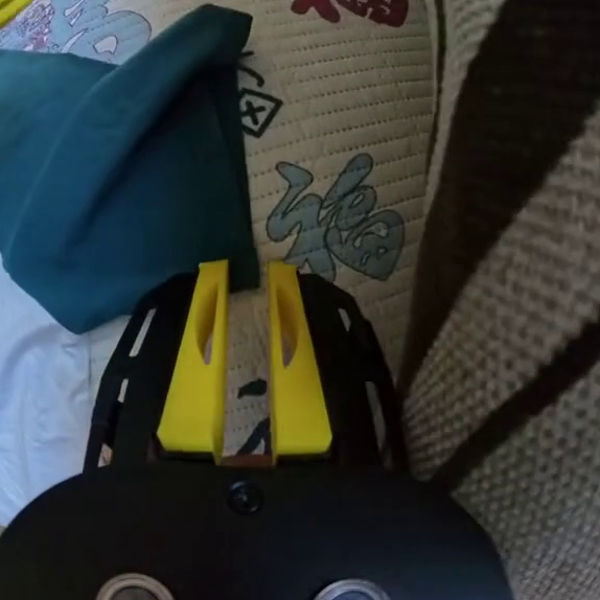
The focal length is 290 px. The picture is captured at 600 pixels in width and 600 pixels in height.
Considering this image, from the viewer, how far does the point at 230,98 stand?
0.18 m

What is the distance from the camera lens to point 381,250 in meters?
0.21

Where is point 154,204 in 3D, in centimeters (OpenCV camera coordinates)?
(-9.9, -6.5, 17.8)

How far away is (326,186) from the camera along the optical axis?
199 millimetres

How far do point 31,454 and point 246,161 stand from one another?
13.22 inches

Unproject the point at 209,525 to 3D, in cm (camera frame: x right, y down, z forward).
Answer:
(-1.4, 4.0, 4.2)

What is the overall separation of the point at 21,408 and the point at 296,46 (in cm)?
40.4

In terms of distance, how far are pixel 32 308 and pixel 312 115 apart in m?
0.27

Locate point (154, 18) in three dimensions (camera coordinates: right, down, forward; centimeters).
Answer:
(-11.6, -24.2, 15.8)

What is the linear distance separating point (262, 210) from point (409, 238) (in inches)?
4.33

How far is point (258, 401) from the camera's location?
8.31 inches

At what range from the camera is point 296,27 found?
179mm

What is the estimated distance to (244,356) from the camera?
0.20 m

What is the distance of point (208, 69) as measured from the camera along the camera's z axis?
164 millimetres

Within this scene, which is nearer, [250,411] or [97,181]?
[97,181]

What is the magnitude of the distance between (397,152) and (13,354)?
1.213 ft

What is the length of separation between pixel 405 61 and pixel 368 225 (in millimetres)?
156

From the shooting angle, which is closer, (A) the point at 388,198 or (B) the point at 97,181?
(B) the point at 97,181

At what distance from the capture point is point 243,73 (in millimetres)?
179

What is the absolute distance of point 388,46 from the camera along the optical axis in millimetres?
192
